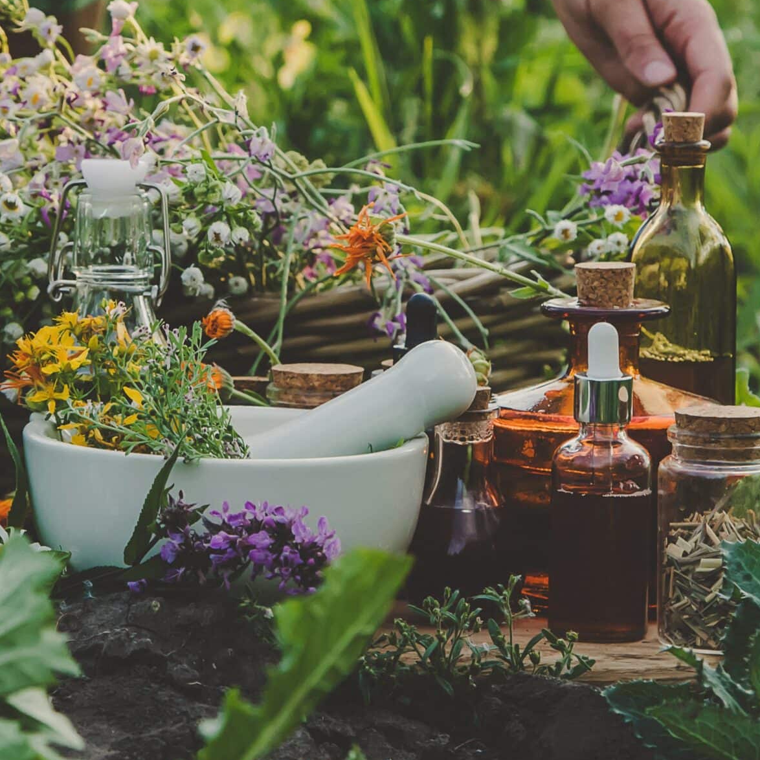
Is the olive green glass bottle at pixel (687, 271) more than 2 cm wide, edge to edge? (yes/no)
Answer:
Yes
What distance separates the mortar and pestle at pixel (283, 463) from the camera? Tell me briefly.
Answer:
Depth: 68.0 cm.
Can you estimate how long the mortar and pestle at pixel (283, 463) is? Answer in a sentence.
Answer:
That's around 15.2 cm.
